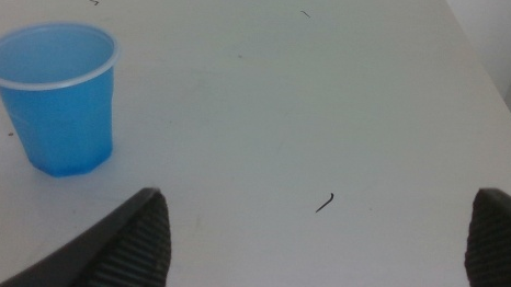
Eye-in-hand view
1. Is the cup small enough across to fit a 20 cm opening?
yes
2. The length of the cup is what?
around 9.2 cm
3. Please tell me the depth of the cup as seen from the camera.
around 30.3 cm
